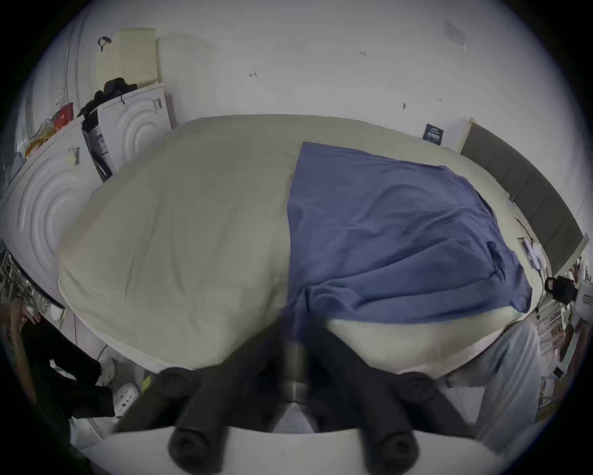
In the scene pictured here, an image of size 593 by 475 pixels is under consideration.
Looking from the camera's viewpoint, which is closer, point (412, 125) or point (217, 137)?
point (217, 137)

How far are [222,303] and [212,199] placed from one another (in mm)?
198

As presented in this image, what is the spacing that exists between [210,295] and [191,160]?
1.353ft

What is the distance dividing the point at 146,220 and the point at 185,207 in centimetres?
9.9

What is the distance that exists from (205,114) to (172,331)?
1314mm

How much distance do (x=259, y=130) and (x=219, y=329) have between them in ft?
2.143

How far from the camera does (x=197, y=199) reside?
295mm

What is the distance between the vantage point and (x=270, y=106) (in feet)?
2.920

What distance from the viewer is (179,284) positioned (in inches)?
7.57

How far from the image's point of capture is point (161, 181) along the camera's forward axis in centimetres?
34.9

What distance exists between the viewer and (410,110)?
803mm

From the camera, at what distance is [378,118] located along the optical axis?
0.892m

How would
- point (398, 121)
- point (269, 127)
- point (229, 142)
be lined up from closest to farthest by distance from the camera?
point (229, 142) < point (269, 127) < point (398, 121)

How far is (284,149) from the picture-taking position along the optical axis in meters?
0.436

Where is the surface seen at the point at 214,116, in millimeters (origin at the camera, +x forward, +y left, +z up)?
(920, 565, 834)

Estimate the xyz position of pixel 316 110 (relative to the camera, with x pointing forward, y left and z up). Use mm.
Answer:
(900, -120, 795)

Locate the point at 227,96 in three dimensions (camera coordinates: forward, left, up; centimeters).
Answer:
(82.4, 44.6, 91.4)

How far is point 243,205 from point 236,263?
0.366ft

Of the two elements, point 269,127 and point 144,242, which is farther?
point 269,127

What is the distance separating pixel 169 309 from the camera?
0.555ft

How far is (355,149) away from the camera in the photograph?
437 mm

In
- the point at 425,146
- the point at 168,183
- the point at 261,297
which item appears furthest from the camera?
the point at 425,146
